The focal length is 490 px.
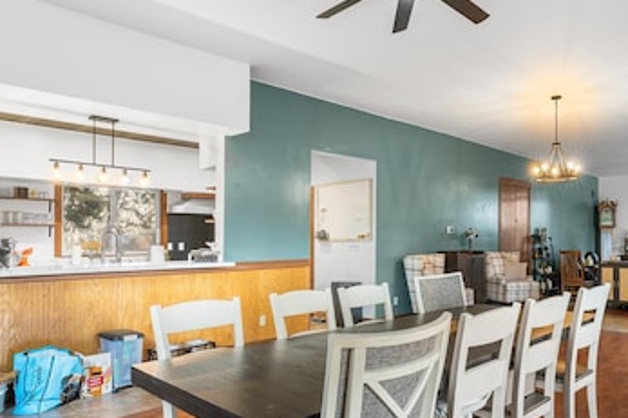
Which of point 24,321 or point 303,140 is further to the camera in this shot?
point 303,140

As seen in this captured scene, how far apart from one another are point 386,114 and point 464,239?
8.15 feet

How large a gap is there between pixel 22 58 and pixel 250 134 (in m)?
1.98

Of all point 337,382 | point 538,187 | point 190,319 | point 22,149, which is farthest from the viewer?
point 538,187

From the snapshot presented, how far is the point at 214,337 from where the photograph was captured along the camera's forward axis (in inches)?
190

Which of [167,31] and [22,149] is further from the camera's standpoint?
[22,149]

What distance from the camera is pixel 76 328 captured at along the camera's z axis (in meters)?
4.10

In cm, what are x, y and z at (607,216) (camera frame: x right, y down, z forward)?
(693, 17, 1064)

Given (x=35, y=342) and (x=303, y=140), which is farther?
(x=303, y=140)

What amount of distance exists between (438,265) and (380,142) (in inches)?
73.0

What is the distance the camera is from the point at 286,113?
5.37 m

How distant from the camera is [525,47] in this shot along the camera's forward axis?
12.9ft

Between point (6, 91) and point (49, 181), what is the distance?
3464mm

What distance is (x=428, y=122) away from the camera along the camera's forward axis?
21.7ft

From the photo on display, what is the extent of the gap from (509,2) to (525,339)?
2.30 m

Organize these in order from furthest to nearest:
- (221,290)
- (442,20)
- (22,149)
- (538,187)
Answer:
(538,187) → (22,149) → (221,290) → (442,20)

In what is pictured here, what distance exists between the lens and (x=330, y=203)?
769cm

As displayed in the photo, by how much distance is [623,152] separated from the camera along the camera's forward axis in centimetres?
813

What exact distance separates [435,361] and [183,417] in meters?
2.38

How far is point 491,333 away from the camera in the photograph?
5.81ft

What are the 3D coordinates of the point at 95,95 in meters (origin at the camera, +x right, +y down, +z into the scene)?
(-1.55, -0.81, 3.87)

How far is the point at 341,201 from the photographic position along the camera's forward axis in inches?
292

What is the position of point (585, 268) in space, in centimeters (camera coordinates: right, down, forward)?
(516, 113, 853)
